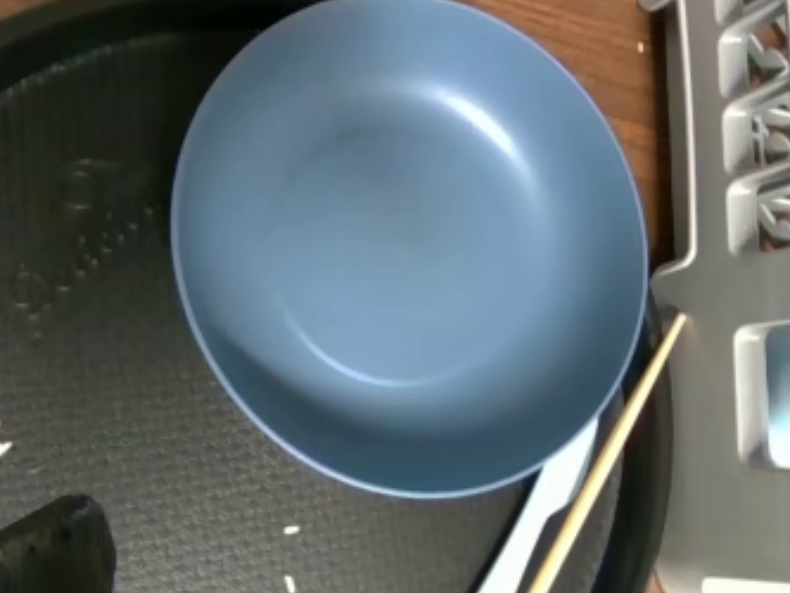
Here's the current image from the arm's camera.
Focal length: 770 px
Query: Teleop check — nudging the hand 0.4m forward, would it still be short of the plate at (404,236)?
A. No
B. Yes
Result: A. No
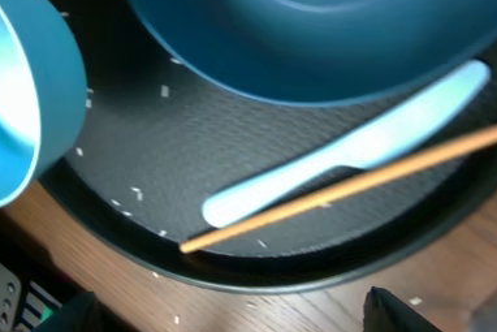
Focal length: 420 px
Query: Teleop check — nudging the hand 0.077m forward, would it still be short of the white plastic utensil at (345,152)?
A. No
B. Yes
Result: B. Yes
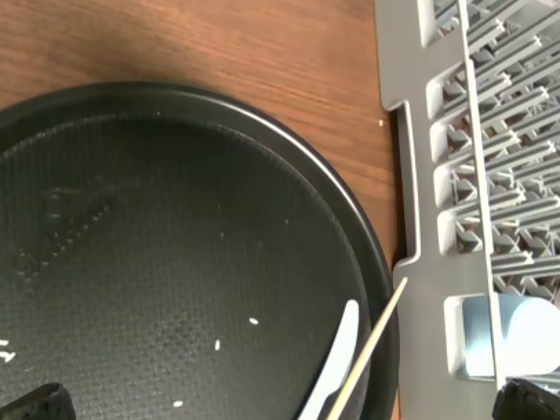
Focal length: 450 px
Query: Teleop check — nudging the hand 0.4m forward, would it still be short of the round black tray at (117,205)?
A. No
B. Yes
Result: A. No
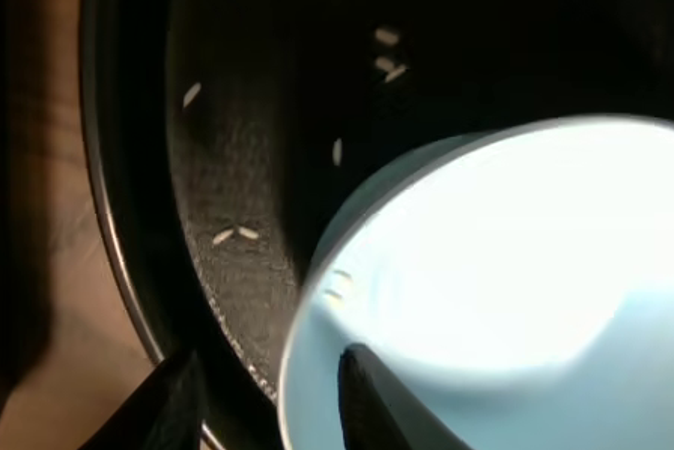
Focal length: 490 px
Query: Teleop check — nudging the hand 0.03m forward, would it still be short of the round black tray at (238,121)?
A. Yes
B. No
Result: A. Yes
